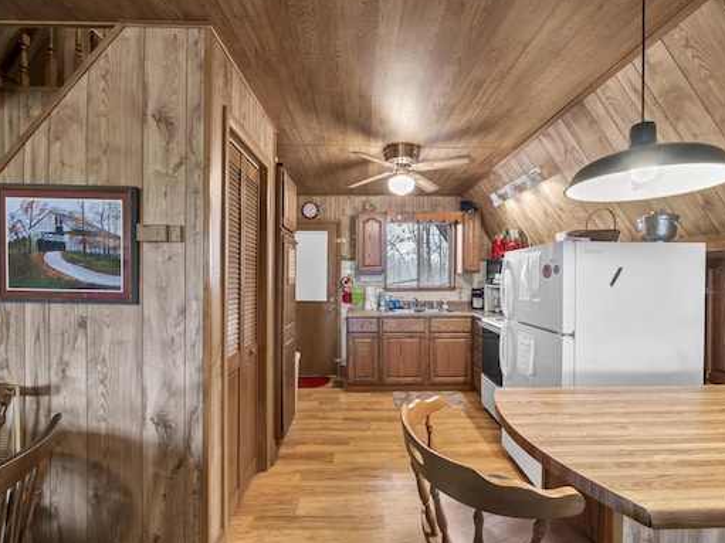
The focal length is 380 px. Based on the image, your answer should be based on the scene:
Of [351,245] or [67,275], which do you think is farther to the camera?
[351,245]

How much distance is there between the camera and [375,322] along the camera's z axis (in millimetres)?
4405

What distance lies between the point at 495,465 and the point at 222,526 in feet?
6.11

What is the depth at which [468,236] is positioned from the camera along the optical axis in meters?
4.81

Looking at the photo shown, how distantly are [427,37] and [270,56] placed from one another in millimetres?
794

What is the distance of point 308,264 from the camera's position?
16.6ft

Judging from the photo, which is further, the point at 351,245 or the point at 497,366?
the point at 351,245

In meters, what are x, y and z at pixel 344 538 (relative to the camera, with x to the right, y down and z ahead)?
(-0.10, 1.40, 1.93)

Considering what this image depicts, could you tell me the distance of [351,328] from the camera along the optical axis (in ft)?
14.4

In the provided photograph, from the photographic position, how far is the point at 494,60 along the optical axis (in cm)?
197

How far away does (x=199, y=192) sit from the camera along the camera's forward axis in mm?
1702

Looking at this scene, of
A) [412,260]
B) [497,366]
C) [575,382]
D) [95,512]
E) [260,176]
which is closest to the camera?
[95,512]

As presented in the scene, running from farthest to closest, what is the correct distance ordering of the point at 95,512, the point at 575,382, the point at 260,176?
the point at 260,176 > the point at 575,382 > the point at 95,512

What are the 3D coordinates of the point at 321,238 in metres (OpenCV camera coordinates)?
(-0.55, -0.43, 5.07)

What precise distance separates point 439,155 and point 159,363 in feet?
9.23

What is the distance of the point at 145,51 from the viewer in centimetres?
171

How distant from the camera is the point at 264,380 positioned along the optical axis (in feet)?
8.58

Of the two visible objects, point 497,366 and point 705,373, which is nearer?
point 705,373

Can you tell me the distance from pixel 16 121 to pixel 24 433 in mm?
1668

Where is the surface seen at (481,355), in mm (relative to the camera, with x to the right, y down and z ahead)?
(1236, 872, 3840)

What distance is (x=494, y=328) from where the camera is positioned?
138 inches

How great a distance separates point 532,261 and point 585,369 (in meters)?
0.75

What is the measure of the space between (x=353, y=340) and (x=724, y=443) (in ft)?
11.7
